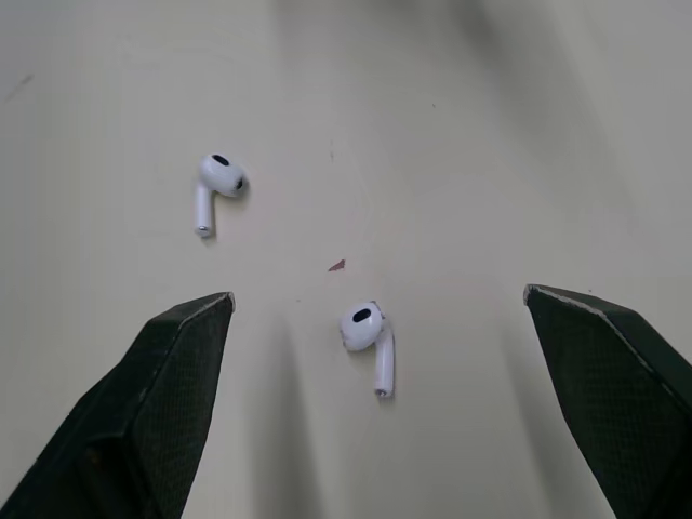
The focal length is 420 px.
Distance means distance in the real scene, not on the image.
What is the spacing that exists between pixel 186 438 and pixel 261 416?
0.069 meters

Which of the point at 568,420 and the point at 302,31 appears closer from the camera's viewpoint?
the point at 568,420

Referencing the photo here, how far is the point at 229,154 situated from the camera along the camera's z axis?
16.8 cm

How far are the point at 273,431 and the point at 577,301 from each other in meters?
0.101

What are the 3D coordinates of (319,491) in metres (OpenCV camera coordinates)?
(-0.009, 0.073, 0.132)

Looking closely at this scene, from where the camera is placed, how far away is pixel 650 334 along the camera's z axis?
69 millimetres

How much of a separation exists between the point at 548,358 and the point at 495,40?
0.162 meters

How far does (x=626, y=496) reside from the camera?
6.7 cm

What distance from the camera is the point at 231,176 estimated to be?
0.155 metres

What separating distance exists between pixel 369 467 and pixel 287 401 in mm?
34

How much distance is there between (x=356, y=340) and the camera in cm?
14.1

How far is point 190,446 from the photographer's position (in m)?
0.075

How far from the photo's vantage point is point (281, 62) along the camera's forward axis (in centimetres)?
18.3

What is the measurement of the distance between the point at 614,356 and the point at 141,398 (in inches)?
2.95

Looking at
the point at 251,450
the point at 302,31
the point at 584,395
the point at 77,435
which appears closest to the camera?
the point at 77,435

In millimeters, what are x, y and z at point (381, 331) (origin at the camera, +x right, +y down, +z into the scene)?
(11, 24, 143)

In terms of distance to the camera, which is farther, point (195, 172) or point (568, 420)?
point (195, 172)

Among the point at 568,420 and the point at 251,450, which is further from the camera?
the point at 251,450

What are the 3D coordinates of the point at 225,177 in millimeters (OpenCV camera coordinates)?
(-44, -30, 154)

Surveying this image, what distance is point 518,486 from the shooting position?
0.420ft

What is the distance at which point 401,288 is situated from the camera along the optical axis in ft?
0.505

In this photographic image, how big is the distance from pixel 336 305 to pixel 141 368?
0.091 metres

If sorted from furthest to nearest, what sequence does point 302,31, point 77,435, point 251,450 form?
point 302,31 > point 251,450 > point 77,435
